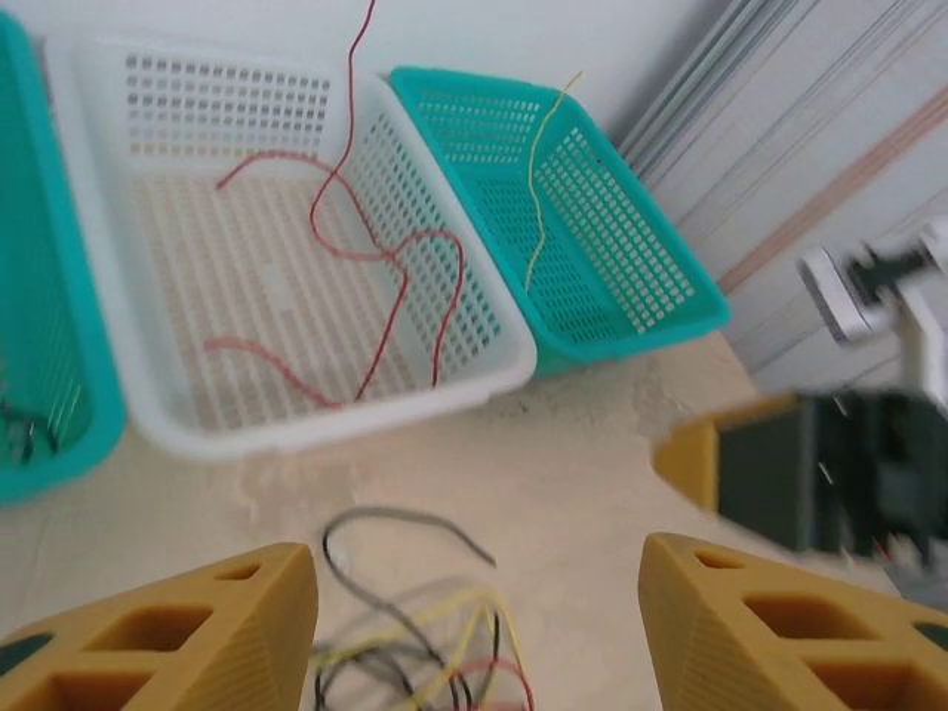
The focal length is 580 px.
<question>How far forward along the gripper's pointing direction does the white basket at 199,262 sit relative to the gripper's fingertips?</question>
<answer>37.0 cm</answer>
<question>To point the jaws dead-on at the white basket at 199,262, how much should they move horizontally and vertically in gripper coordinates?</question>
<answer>21.7 cm left and 6.5 cm down</answer>
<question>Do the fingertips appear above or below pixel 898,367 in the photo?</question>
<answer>below</answer>
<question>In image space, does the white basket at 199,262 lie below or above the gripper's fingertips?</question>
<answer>above</answer>
